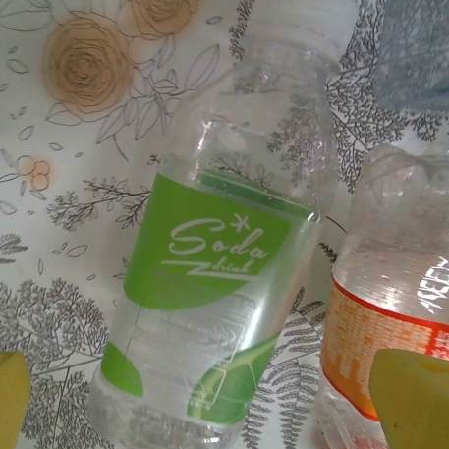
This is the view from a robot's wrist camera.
If this photo were mirrored left-to-right, would the orange-label bottle at (424, 287) then appear to the right of the green-label bottle at (208, 287)?
A: no
B: yes
A: no
Dragging the mouse pointer from the green-label bottle at (208, 287) to the orange-label bottle at (424, 287) in this image, which way would it move, left or right?
A: right
B: left
A: right
